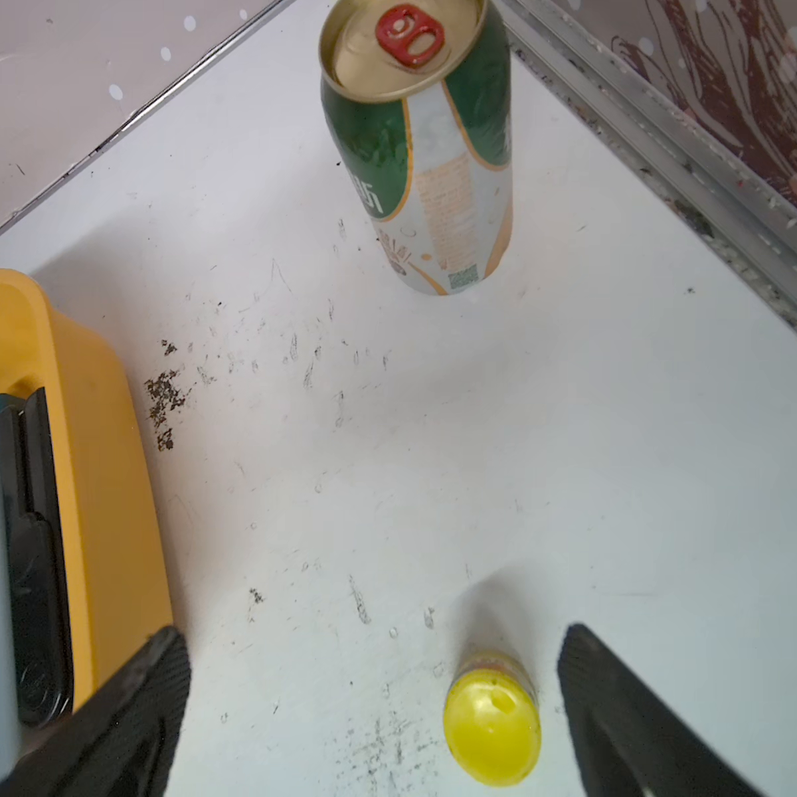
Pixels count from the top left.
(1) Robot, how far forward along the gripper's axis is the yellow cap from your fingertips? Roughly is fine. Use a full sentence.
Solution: In the pointing direction, the distance still to close between the jaws and the yellow cap is 3 centimetres.
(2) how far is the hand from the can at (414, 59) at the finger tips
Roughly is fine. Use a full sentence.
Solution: From the fingertips, the distance to the can at (414, 59) comes to 15 centimetres.
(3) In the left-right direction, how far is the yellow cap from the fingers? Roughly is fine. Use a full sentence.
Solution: The side-to-side move that centers the gripper on the yellow cap is 4 centimetres to the right.
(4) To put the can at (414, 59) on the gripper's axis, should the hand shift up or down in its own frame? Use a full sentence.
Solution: To aim directly at the can at (414, 59), the end effector must shift, in its own frame, up.
